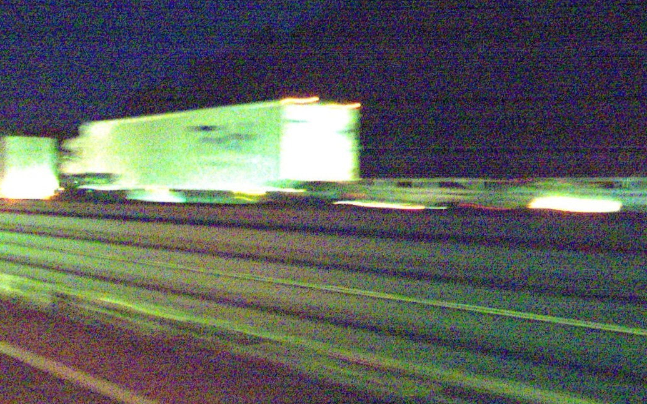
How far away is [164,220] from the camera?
496 centimetres

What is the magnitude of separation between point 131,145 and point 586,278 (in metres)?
25.5

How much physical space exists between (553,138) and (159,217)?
6445 centimetres

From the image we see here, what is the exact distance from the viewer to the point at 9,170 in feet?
117

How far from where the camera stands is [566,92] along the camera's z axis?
69.3 meters

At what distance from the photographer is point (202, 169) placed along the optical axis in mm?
23111

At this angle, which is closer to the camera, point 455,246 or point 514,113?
point 455,246

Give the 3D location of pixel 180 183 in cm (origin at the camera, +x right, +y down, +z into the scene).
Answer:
(-551, -69, 2403)

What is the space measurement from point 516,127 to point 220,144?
160ft

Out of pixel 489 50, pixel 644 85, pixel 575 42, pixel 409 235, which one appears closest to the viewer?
pixel 409 235

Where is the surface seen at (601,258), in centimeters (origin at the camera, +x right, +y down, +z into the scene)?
(115, 22, 259)

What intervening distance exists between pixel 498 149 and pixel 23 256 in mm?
56823

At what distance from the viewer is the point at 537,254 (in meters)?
2.79

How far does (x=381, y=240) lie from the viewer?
3299 millimetres

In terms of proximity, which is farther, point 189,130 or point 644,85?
point 644,85

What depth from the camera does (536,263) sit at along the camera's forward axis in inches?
110

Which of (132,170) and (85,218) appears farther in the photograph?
(132,170)

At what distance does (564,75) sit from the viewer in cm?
6586

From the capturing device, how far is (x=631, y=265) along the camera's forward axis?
8.30ft

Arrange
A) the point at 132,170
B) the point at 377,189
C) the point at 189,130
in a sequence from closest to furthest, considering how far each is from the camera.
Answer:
the point at 377,189 < the point at 189,130 < the point at 132,170

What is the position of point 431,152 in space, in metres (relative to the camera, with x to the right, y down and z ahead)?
(11.39, -5.18, 65.57)

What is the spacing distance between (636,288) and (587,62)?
7377cm

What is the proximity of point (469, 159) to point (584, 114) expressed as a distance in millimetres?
18714
